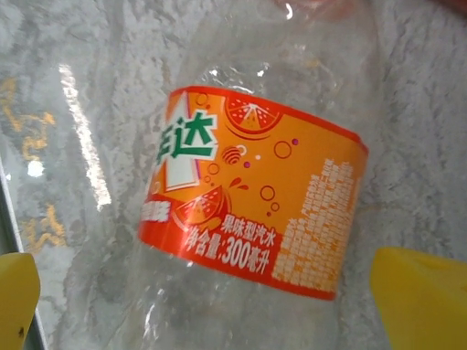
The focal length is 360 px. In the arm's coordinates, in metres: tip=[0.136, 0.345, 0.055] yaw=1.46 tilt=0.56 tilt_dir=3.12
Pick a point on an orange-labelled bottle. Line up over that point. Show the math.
Orange-labelled bottle: at (259, 187)
Where the gripper would land: (204, 267)
Gap right in the image: about 0.014 m
Gap up in the image: about 0.021 m
Image right, in the arm's axes = (cos(yaw), sin(yaw)) = (cos(1.46), sin(1.46)) = (0.111, 0.994)
Image up, in the arm's axes = (-sin(yaw), cos(yaw)) = (-0.994, 0.111)
Move = gap right * image right + gap up * image up = 0.014 * (0.111, 0.994) + 0.021 * (-0.994, 0.111) = (-0.019, 0.016) m
Target = tip + move = (0.136, 0.345) + (-0.019, 0.016) = (0.117, 0.361) m
Length of the move = sqrt((-0.019)^2 + 0.016^2) = 0.025 m
Lined up before the move (within 0.02 m)? 0.025 >= 0.02, so no
